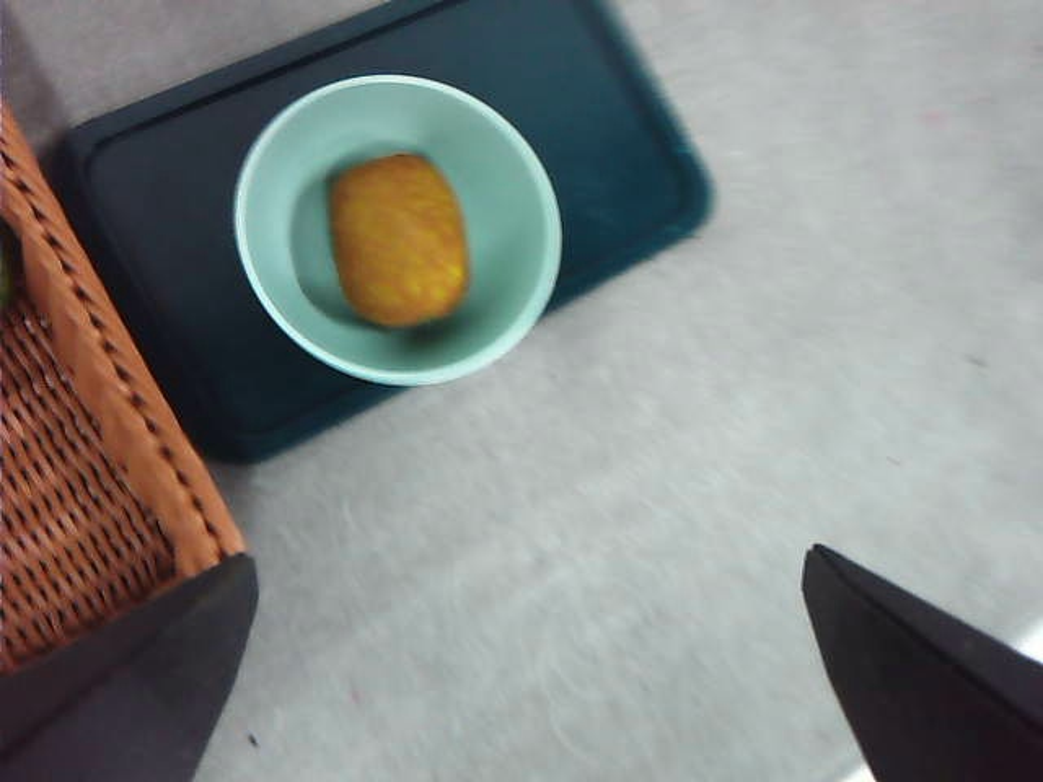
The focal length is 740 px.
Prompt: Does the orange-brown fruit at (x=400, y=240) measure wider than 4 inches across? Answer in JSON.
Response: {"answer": false}

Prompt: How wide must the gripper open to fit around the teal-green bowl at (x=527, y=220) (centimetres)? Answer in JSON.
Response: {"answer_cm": 12.7}

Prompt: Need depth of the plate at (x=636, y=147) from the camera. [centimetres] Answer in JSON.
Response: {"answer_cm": 37.3}

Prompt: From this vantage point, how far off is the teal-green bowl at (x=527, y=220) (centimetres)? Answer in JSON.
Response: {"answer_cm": 31.2}

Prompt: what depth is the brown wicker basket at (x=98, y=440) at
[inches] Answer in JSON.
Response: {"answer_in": 11.8}

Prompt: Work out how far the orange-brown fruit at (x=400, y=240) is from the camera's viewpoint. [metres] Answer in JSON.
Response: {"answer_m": 0.299}

